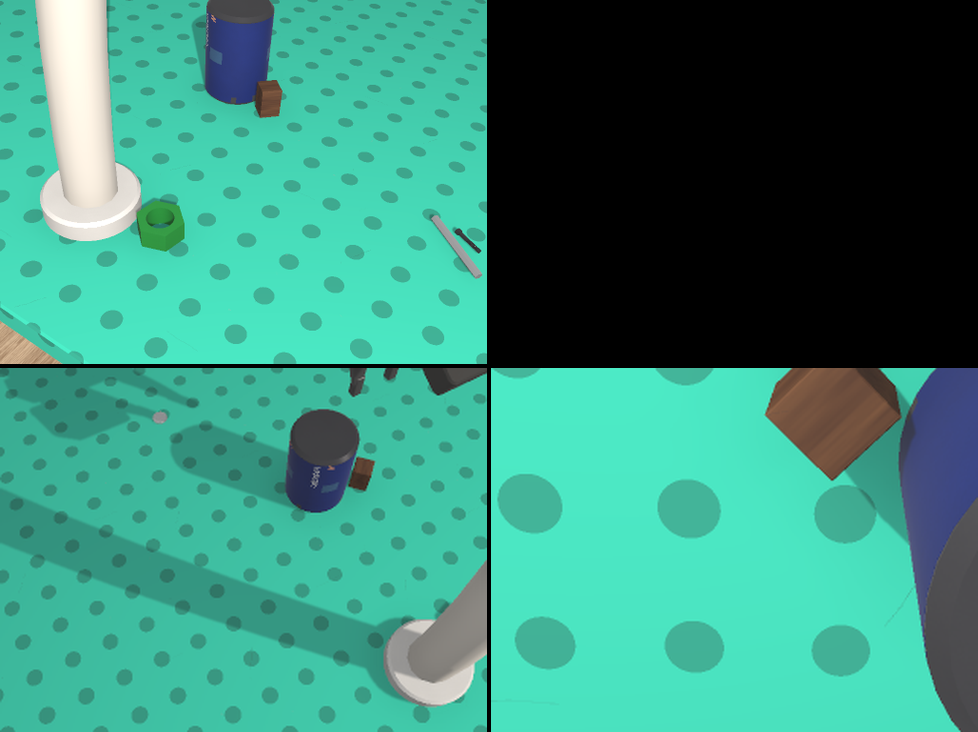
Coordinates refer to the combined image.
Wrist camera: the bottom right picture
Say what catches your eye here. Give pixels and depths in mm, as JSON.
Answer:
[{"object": "block", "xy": [834, 403], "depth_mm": 220}]

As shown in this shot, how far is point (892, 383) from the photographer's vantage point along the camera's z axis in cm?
25.1

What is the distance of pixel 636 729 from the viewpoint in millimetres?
301

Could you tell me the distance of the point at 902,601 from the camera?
0.28 metres

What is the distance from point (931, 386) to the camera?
9.25 inches

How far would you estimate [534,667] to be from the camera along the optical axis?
297mm
